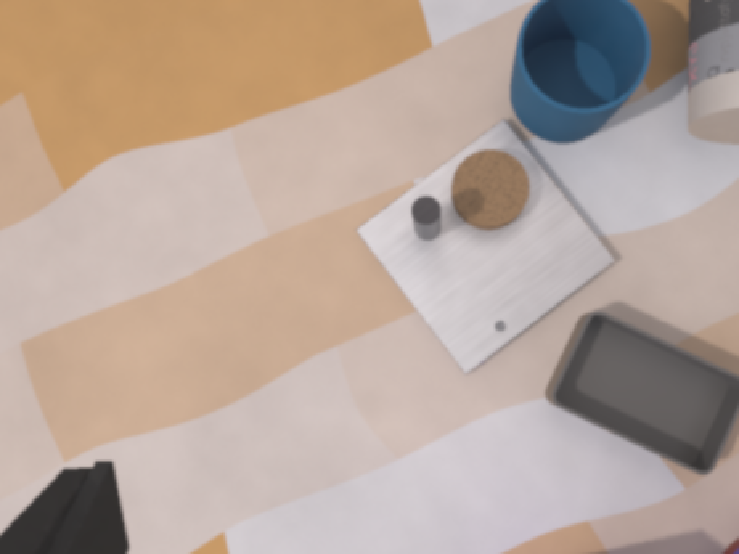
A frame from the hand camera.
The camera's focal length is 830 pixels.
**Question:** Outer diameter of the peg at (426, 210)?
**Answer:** 12 millimetres

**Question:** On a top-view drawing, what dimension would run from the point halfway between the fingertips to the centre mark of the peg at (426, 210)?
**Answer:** 75 millimetres

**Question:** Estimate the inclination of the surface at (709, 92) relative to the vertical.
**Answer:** 26 deg

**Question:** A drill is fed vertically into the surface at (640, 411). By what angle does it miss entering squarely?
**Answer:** 0 deg

